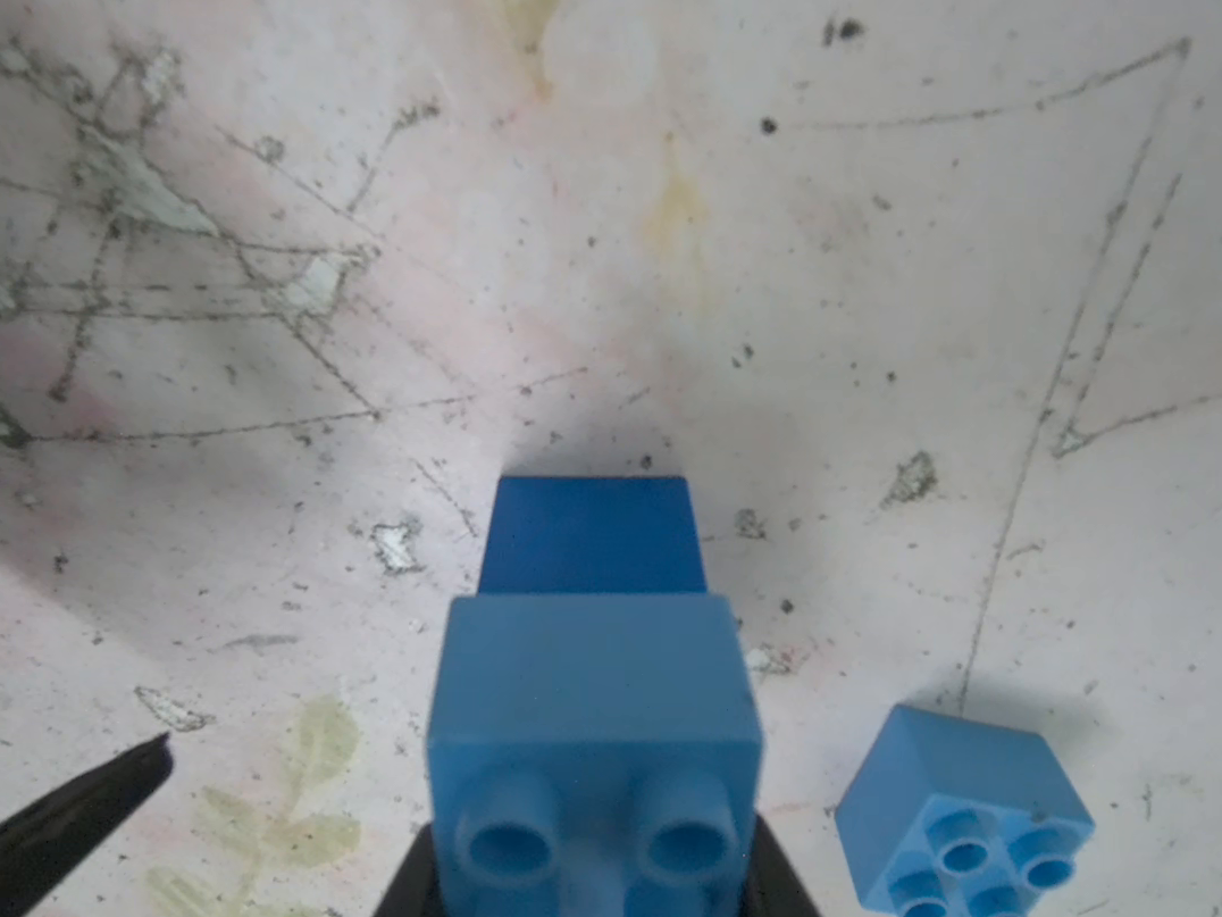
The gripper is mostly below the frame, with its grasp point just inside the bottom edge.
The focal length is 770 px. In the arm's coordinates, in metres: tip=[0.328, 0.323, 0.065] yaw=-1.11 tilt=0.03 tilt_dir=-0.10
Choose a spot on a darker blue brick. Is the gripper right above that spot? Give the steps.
Darker blue brick: at (589, 535)
Going straight down, the gripper lands at: (583, 866)
Offset right in the picture: about 0.002 m
Offset up in the picture: about 0.025 m
Picture right, in the arm's axes = (cos(yaw), sin(yaw)) = (cos(-1.11), sin(-1.11)) = (0.445, -0.896)
Picture up, in the arm's axes = (-sin(yaw), cos(yaw)) = (0.896, 0.445)
Move = offset right * picture right + offset up * picture up = 0.002 * (0.445, -0.896) + 0.025 * (0.896, 0.445) = (0.023, 0.009) m
Goal = tip + move = (0.328, 0.323) + (0.023, 0.009) = (0.351, 0.332) m
Distance to move = sqrt(0.023^2 + 0.009^2) = 0.025 m
Lined up (within 0.02 m)? 0.025 >= 0.02, so no
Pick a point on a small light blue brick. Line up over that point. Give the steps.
Small light blue brick: at (961, 825)
Going straight down, the gripper lands at: (583, 866)
Offset right in the picture: about 0.067 m
Offset up in the picture: about -0.029 m, ignoring height (the point only appears above the landing spot because of the viewpoint)
Picture right, in the arm's axes = (cos(yaw), sin(yaw)) = (cos(-1.11), sin(-1.11)) = (0.445, -0.896)
Picture up, in the arm's axes = (-sin(yaw), cos(yaw)) = (0.896, 0.445)
Move = offset right * picture right + offset up * picture up = 0.067 * (0.445, -0.896) + (-0.029) * (0.896, 0.445) = (0.004, -0.073) m
Goal = tip + move = (0.328, 0.323) + (0.004, -0.073) = (0.332, 0.250) m
Distance to move = sqrt(0.004^2 + (-0.073)^2) = 0.073 m
Lined up to begin with (within 0.02 m)? 0.073 >= 0.02, so no
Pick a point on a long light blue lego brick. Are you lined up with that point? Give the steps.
Long light blue lego brick: at (595, 706)
Going straight down, the gripper lands at: (583, 866)
Offset right in the picture: about 0.001 m
Offset up in the picture: about 0.034 m
Picture right, in the arm's axes = (cos(yaw), sin(yaw)) = (cos(-1.11), sin(-1.11)) = (0.445, -0.896)
Picture up, in the arm's axes = (-sin(yaw), cos(yaw)) = (0.896, 0.445)
Move = offset right * picture right + offset up * picture up = 0.001 * (0.445, -0.896) + 0.034 * (0.896, 0.445) = (0.031, 0.014) m
Goal = tip + move = (0.328, 0.323) + (0.031, 0.014) = (0.359, 0.337) m
Distance to move = sqrt(0.031^2 + 0.014^2) = 0.034 m
Lined up (within 0.02 m)? 0.034 >= 0.02, so no
